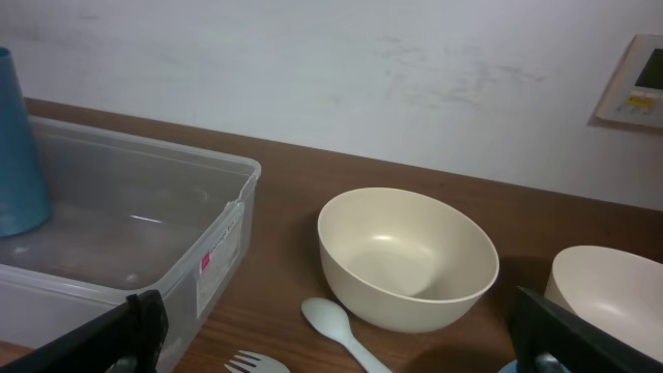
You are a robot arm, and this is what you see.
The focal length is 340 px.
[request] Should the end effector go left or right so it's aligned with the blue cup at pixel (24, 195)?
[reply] left
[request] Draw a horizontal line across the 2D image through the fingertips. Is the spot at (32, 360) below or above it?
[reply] below
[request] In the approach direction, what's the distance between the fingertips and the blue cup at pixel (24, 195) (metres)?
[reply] 0.223
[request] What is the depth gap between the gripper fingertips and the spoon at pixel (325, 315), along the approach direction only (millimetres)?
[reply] 148
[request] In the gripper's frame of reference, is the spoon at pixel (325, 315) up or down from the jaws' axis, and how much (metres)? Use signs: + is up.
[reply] -0.154
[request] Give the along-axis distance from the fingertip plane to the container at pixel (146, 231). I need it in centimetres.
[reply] 24.1
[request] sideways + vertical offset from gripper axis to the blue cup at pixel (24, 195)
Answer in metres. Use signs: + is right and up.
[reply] (-0.304, -0.075)
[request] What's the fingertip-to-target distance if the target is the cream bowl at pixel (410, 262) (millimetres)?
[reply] 301
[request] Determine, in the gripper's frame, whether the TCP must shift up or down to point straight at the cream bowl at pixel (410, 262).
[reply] down
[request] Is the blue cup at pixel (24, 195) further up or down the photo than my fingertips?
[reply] up
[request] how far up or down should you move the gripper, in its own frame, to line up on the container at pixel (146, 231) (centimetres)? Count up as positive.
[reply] -12.8
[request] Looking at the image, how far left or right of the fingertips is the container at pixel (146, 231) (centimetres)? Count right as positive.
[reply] -20.2
